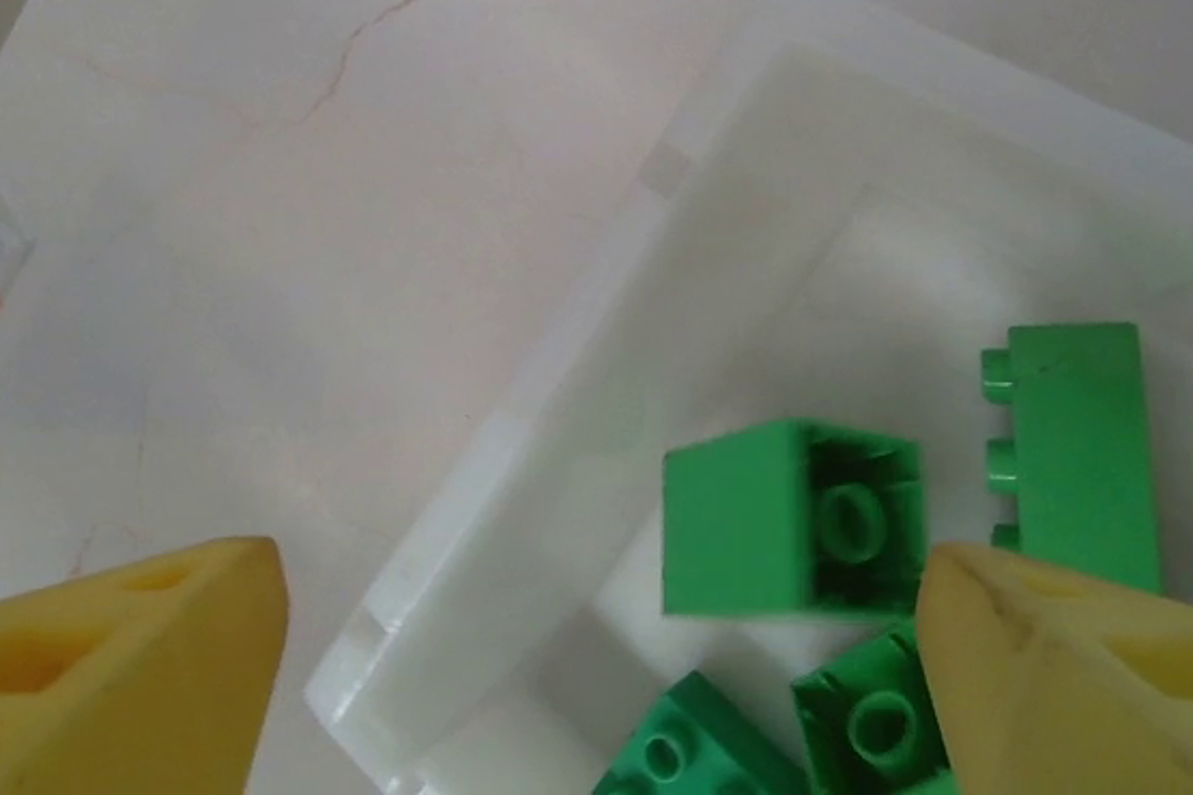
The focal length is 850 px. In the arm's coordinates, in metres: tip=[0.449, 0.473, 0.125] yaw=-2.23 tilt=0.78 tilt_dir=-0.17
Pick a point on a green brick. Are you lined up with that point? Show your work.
Green brick: at (796, 516)
Where the gripper would land, going straight down: (757, 533)
Gap right in the picture ≈ 0.008 m
Gap up in the picture ≈ 0.003 m
Picture right, in the arm's axes = (cos(yaw), sin(yaw)) = (cos(-2.23), sin(-2.23)) = (-0.612, -0.790)
Picture up, in the arm's axes = (-sin(yaw), cos(yaw)) = (0.790, -0.612)
Move = gap right × picture right + gap up × picture up = 0.008 × (-0.612, -0.790) + 0.003 × (0.790, -0.612) = (-0.003, -0.008) m
New position = tip + move = (0.449, 0.473) + (-0.003, -0.008) = (0.446, 0.465) m
Length of the move = √((-0.003)² + (-0.008)²) = 0.009 m
Lined up (within 0.02 m)? 0.009 < 0.02, so yes
